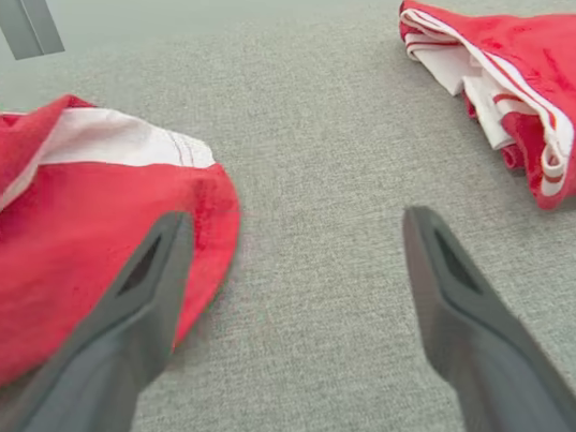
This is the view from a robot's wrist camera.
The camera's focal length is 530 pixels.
<question>What's the distance to the spot at (116, 50) from the camera position?</question>
<answer>about 406 mm</answer>
<question>Need depth of the spot at (242, 187) from the camera.</question>
<answer>about 250 mm</answer>
<question>distance from camera to the spot at (551, 73)?</question>
<answer>about 245 mm</answer>
<question>Is the camera closer to the spot at (478, 25) than to the spot at (206, 43)? Reply YES or NO.</question>
<answer>YES</answer>
